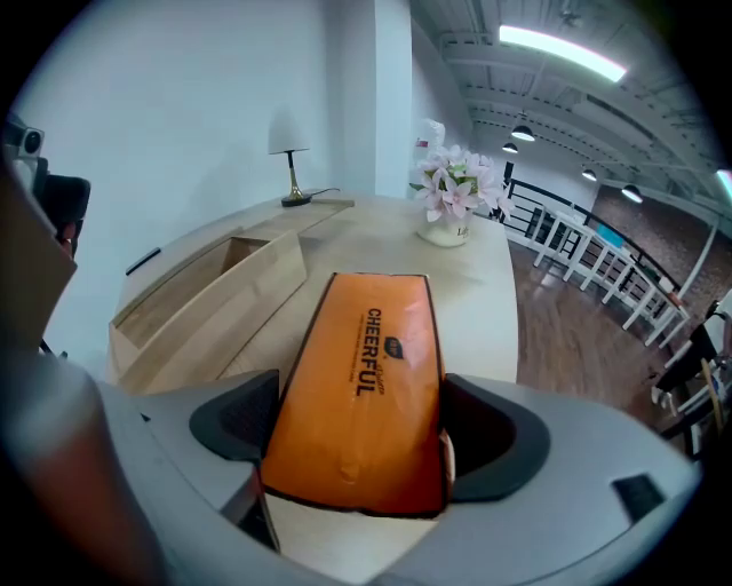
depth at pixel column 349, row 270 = 273 mm
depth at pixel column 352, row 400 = 77 mm
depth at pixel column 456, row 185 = 241 mm
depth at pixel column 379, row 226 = 424 mm
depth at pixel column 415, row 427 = 67 mm
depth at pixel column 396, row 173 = 1164 mm
